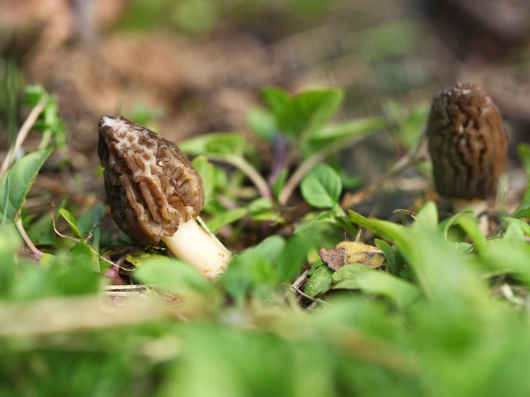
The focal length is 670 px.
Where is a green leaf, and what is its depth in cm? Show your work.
Location: (342, 133)
Opposite edges: (300, 148), (386, 120)
Span in pixels = sqrt((386 - 300)^2 + (148 - 120)^2) = 90 px
Real span ≈ 2.9 cm
Depth = focal length * real span / span in pixels = 670 * 2.9 / 90 = 21.6 cm
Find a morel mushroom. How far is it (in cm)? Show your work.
Location: (157, 194)
Opposite edges: (102, 117), (215, 276)
Span in pixels = sqrt((215 - 102)^2 + (276 - 117)^2) = 195 px
Real span ≈ 4.7 cm
Depth = focal length * real span / span in pixels = 670 * 4.7 / 195 = 16.1 cm
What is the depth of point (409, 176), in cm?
22.2
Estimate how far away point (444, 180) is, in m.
0.189
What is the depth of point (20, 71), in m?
0.246
